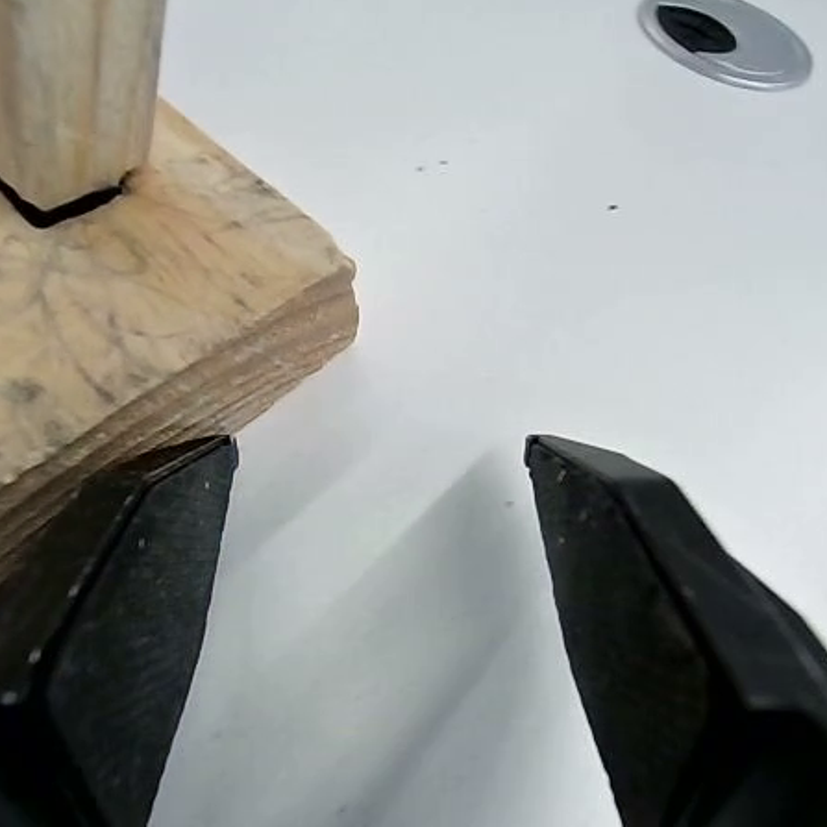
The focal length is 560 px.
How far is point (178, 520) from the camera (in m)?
0.07
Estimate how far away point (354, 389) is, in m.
0.12
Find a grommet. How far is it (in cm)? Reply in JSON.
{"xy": [720, 36], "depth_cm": 21.9}
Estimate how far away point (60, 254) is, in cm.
9.5
